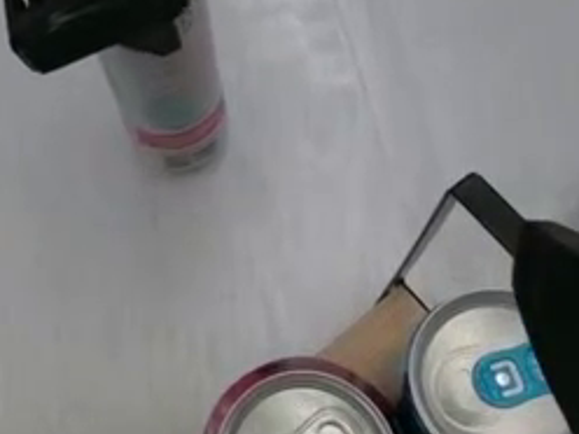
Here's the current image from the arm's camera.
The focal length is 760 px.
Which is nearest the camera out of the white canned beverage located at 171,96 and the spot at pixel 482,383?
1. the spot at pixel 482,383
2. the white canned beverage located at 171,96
1
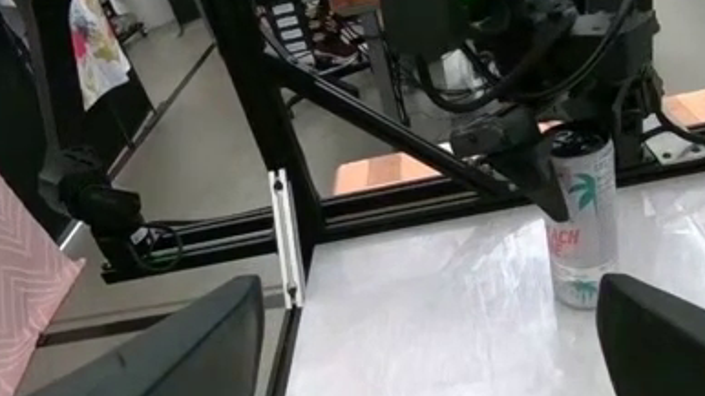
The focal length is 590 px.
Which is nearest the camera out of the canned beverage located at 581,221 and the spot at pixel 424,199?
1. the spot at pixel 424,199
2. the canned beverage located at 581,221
2
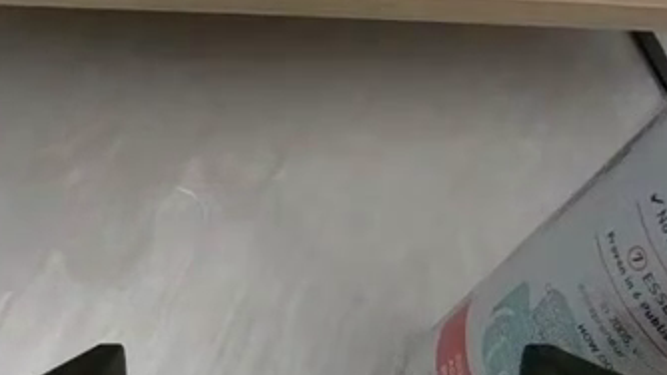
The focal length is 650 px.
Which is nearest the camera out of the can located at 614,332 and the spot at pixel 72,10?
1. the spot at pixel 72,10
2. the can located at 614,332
2
